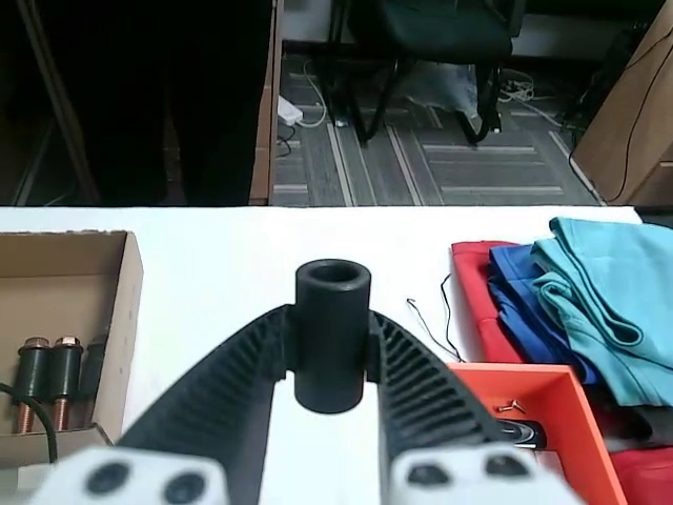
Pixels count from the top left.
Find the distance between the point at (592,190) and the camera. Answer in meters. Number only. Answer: 1.626
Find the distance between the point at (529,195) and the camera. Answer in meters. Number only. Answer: 1.569
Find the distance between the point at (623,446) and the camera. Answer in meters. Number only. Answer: 0.333
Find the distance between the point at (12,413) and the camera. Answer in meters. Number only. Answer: 0.313
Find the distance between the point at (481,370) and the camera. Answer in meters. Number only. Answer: 0.328
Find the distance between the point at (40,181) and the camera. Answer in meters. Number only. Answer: 1.423
